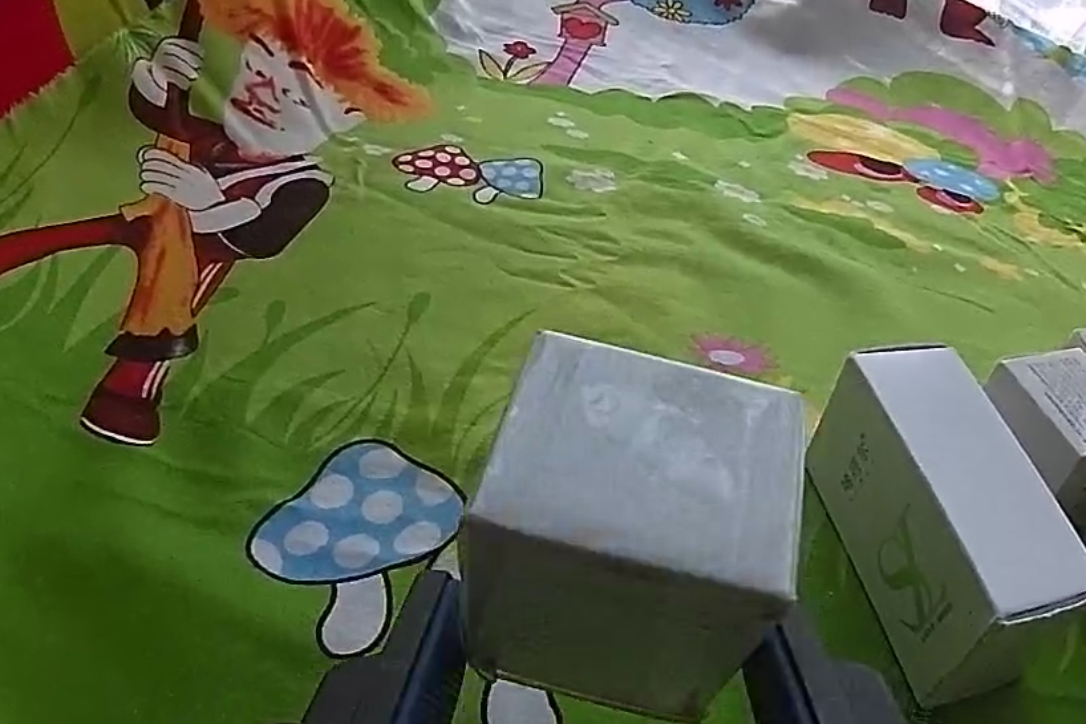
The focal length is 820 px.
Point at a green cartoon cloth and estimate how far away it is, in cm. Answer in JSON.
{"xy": [19, 413], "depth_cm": 18.8}
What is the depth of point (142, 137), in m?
0.280
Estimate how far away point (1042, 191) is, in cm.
41.2
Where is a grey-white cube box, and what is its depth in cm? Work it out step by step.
Location: (631, 522)
Endpoints: (477, 491), (795, 571)
Size in pixels = sqrt((795 - 477)^2 + (571 - 491)^2) = 328 px
Actual size ≈ 3.9 cm
Depth = focal length * actual size / size in pixels = 820 * 3.9 / 328 = 9.8 cm
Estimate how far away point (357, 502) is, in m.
0.198
